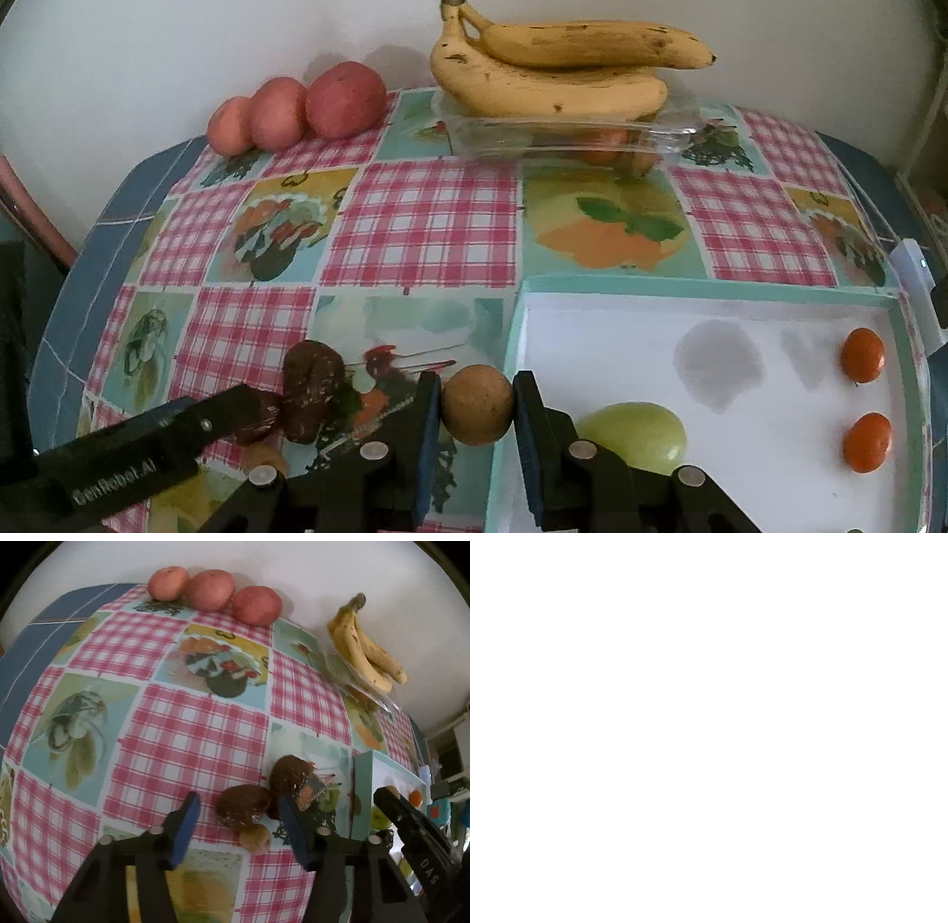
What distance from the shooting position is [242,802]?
4.57 inches

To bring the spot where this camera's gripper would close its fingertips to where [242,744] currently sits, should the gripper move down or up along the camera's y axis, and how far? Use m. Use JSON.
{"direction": "up", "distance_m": 0.037}

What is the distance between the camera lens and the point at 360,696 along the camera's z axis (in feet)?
0.813

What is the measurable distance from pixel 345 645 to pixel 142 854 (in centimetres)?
28.1

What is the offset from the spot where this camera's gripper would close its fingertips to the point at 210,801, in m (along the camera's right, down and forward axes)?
(-0.021, 0.007, 0.003)

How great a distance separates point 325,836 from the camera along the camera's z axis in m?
0.069

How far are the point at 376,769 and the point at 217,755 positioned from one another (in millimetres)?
224

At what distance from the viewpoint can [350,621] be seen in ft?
0.550

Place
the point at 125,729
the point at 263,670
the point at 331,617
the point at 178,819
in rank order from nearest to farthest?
1. the point at 178,819
2. the point at 125,729
3. the point at 263,670
4. the point at 331,617

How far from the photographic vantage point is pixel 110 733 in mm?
123

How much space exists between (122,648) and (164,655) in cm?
5.5

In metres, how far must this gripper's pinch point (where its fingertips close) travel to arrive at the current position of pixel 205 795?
0.025

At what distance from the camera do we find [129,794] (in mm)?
115

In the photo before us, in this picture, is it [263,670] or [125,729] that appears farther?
[263,670]

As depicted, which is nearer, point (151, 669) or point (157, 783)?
point (157, 783)

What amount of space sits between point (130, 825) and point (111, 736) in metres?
0.073

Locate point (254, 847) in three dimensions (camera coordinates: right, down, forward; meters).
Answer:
(0.012, 0.071, 0.114)

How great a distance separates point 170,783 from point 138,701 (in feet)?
0.255

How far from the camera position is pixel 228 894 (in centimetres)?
11.0

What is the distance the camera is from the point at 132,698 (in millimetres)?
137

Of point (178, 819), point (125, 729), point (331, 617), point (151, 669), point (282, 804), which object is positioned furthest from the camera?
point (331, 617)

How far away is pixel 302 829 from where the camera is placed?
0.250 ft

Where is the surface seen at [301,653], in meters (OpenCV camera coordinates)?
(0.101, -0.151, 0.249)

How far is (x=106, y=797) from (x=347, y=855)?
0.510 ft

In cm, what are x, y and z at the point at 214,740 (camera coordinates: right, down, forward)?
(-1.9, -0.6, 15.0)

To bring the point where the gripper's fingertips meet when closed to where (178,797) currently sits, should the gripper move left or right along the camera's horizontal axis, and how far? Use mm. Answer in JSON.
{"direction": "left", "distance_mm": 44}

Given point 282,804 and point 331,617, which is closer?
point 282,804
